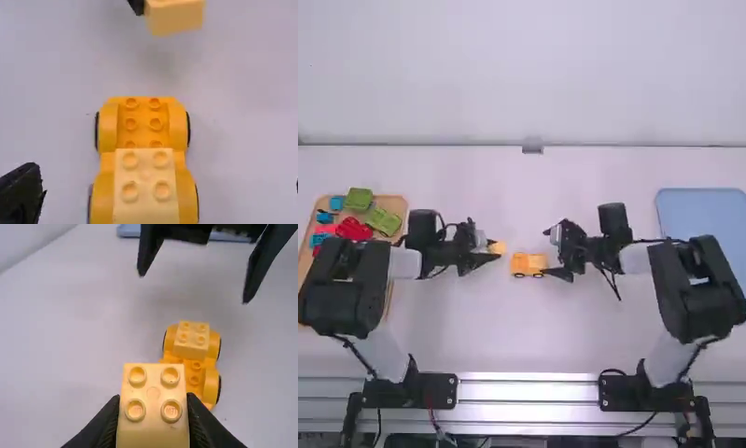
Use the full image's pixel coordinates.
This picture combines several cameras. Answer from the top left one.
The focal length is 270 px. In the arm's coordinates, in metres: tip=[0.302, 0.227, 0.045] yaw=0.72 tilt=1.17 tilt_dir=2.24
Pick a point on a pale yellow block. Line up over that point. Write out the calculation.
Pale yellow block: pixel (145, 212)
Going straight down, the gripper lands at: (159, 213)
Gap right in the picture ~ -0.006 m
Gap up in the picture ~ 0.000 m
Picture right, in the arm's axes = (cos(yaw), sin(yaw)) = (cos(0.72), sin(0.72)) = (0.752, 0.659)
Picture up, in the arm's axes = (-sin(yaw), cos(yaw)) = (-0.659, 0.752)
Move = gap right * picture right + gap up * picture up = -0.006 * (0.752, 0.659) + 0.000 * (-0.659, 0.752) = (-0.005, -0.004) m
Goal = tip + move = (0.302, 0.227) + (-0.005, -0.004) = (0.297, 0.223) m
Distance to move = sqrt((-0.005)**2 + (-0.004)**2) = 0.006 m
Lined up before the move (within 0.02 m)? 0.006 < 0.02, so yes
